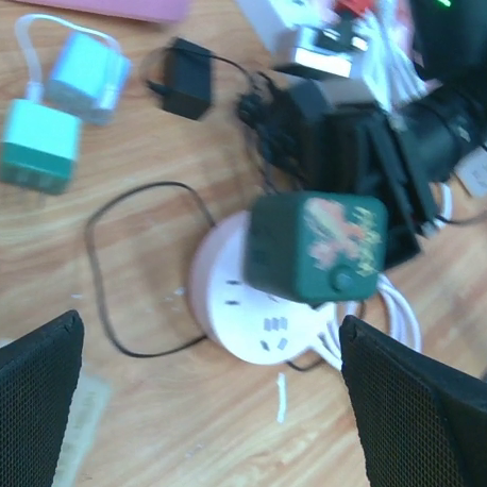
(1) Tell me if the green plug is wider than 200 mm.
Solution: no
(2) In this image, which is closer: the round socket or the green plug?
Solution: the green plug
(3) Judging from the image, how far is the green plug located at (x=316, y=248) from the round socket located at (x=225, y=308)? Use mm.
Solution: 78 mm
